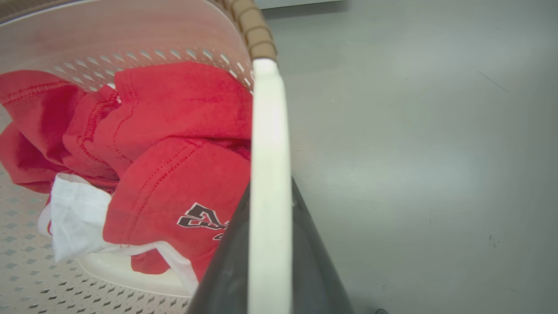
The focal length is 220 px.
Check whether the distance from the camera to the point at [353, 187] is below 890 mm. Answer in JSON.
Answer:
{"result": true}
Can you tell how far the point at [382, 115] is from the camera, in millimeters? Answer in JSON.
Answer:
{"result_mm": 367}
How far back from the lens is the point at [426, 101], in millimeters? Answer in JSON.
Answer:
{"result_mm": 352}
